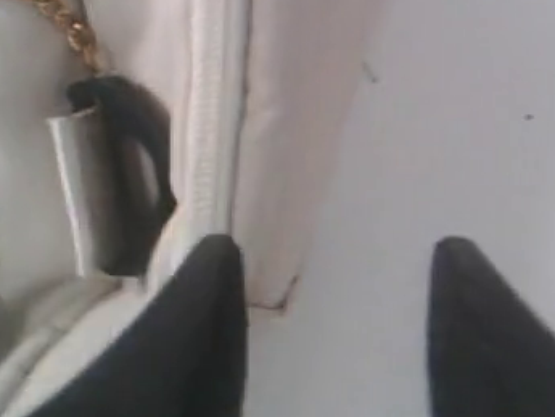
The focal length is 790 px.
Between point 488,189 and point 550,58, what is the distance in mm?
73

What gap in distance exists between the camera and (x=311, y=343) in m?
0.363

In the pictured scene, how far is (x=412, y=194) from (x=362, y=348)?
0.073m

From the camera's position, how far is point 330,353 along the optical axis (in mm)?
363

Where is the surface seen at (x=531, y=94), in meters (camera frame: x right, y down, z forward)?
(0.124, -0.055, 0.376)

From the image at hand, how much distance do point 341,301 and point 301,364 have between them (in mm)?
32

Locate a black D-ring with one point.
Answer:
[124, 173]

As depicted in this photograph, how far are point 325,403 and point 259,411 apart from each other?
0.095 ft

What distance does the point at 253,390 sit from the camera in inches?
14.22

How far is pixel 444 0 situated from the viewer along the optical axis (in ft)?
1.244

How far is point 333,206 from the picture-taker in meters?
0.369

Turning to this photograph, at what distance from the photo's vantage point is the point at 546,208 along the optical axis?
0.371 meters

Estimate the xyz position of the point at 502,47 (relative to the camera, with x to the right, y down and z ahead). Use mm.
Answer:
(111, -79, 378)

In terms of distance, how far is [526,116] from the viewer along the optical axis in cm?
37.7

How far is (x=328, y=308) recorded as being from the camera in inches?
14.36
